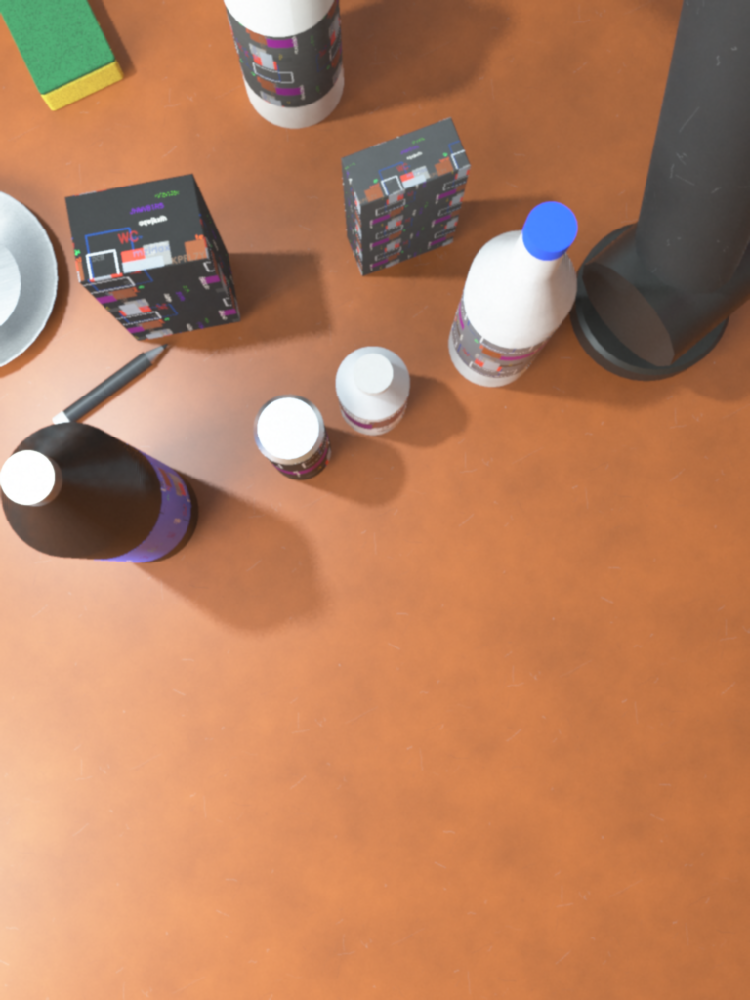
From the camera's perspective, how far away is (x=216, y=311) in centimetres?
85.0

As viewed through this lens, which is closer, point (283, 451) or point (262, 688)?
point (283, 451)

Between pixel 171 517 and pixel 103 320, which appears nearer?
pixel 171 517

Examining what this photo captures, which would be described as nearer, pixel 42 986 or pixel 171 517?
pixel 171 517

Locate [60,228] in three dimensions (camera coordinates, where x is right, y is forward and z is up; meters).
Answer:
(-0.281, 0.903, 0.242)

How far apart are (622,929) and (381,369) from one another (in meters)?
0.513

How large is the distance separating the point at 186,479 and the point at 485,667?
305 millimetres

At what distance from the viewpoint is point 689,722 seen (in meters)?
0.871

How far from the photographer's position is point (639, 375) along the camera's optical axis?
869 mm

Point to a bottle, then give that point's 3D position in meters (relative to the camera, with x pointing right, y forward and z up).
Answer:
[372,390], at (-0.002, 0.765, 0.083)

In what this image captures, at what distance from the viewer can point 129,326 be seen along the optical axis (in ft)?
2.777

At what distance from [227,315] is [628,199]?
37.2 centimetres

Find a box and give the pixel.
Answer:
(153, 257)

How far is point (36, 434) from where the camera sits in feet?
2.122

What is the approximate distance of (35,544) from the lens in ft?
2.105

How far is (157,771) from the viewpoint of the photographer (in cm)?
86.7

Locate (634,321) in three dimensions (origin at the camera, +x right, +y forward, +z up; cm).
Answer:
(20.1, 78.5, 13.8)

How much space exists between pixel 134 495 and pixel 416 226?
1.098 feet

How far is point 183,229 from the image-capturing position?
2.362 ft
